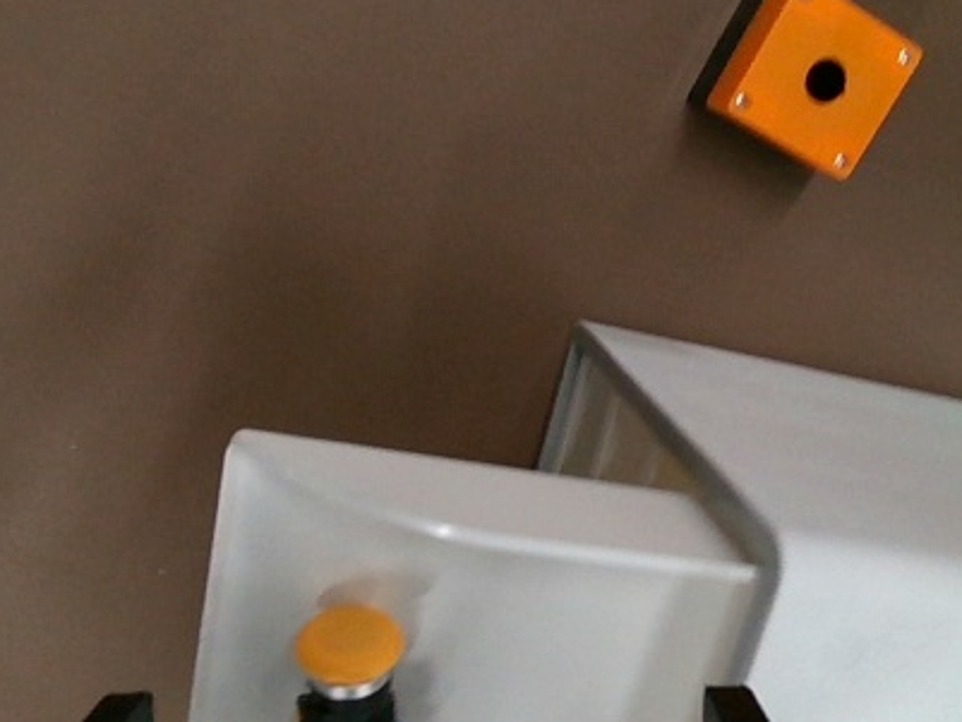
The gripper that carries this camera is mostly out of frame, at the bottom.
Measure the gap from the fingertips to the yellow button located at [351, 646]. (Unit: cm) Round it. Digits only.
17
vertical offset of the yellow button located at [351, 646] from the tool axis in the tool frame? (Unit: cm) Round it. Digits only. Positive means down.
6
